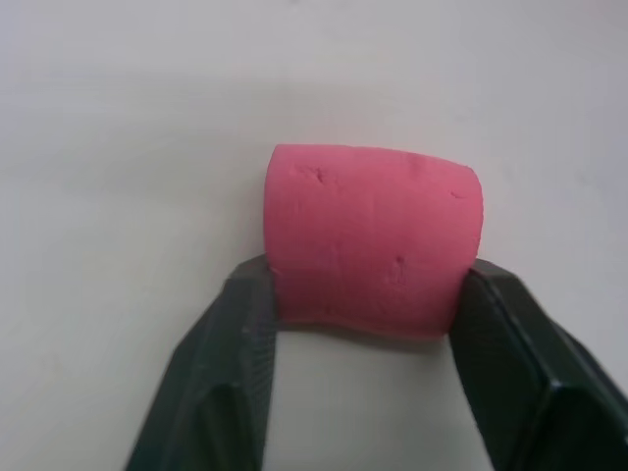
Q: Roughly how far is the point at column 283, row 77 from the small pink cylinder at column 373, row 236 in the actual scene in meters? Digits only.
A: 0.075
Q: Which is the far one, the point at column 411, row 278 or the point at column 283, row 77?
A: point at column 283, row 77
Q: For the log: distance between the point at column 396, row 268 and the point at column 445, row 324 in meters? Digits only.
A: 0.018
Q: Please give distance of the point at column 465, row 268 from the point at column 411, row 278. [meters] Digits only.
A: 0.012
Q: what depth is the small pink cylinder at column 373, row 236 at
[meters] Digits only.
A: 0.081
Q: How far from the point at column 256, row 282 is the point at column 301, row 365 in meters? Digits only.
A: 0.027
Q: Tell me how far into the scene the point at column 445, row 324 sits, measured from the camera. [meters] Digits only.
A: 0.086
